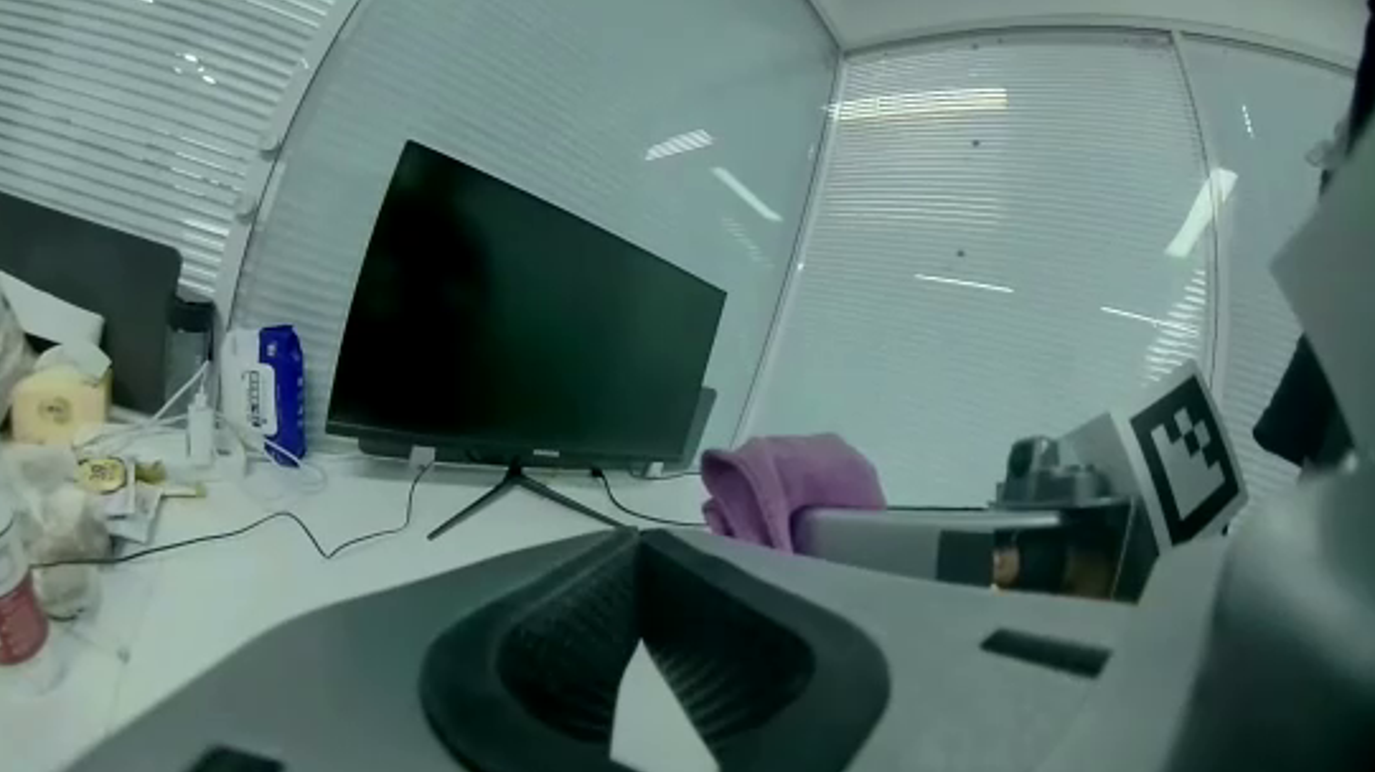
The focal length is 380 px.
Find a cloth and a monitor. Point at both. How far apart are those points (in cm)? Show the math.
Cloth: at (786, 478), depth ≈ 15.8 cm
Monitor: at (519, 336), depth ≈ 52.0 cm
Gap in the image plane ≈ 24.4 cm
Depth gap = 52.0 - 15.8 = 36.2 cm
Distance = sqrt(gap in the image plane^2 + depth gap^2) = sqrt(24.4^2 + 36.2^2) = 43.7 cm
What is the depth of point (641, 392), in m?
0.679
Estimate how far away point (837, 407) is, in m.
1.030
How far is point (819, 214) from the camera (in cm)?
117.8
